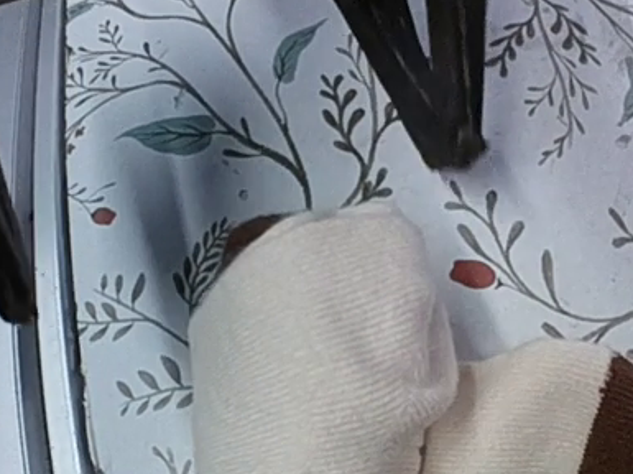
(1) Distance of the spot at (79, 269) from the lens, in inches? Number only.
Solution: 5.9
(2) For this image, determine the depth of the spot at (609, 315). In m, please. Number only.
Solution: 0.115
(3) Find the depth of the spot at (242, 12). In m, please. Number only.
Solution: 0.184
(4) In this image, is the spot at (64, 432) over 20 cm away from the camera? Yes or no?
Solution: No.
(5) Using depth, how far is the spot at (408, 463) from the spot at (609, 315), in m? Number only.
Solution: 0.061
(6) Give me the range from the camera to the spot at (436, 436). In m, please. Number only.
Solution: 0.097
